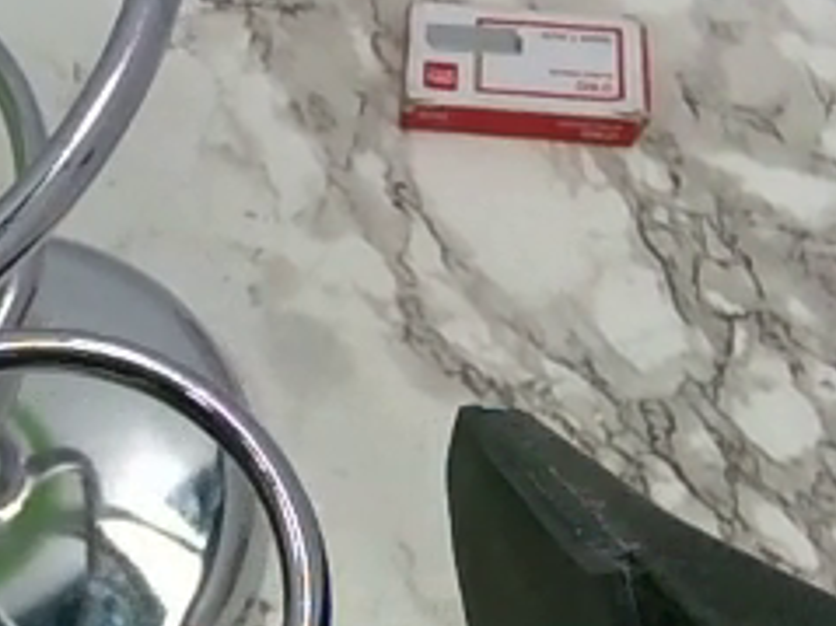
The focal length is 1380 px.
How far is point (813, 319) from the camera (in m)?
0.378
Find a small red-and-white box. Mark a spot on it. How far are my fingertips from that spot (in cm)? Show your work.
Where the fingertips would meet: at (156, 434), depth ~ 14.9 cm
Small red-and-white box: at (487, 68), depth ~ 40.2 cm
Forward = object depth - fingertip depth = 40.2 - 14.9 = 25.3 cm
Right of the fingertips ~ 8.5 cm
Down from the fingertips ~ -7.6 cm
Straight-line distance = sqrt(forward**2 + right**2 + down**2) = sqrt(25.3**2 + 8.5**2 + (-7.6)**2) = 27.8 cm
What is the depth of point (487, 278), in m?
0.386
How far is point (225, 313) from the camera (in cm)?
38.3
